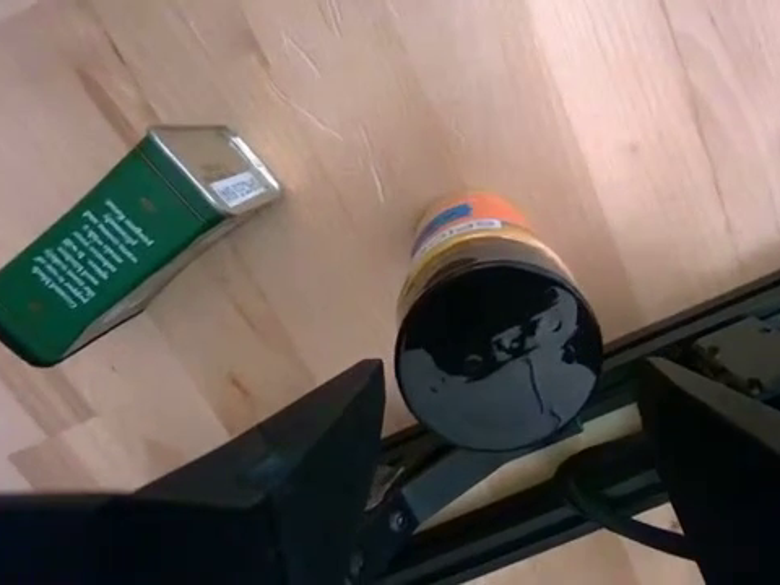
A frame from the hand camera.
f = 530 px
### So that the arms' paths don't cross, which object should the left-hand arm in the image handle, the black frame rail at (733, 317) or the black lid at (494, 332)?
the black lid

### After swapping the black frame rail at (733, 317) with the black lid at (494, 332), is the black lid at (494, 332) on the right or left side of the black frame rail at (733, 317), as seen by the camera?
right

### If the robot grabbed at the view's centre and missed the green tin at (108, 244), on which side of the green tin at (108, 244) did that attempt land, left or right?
right

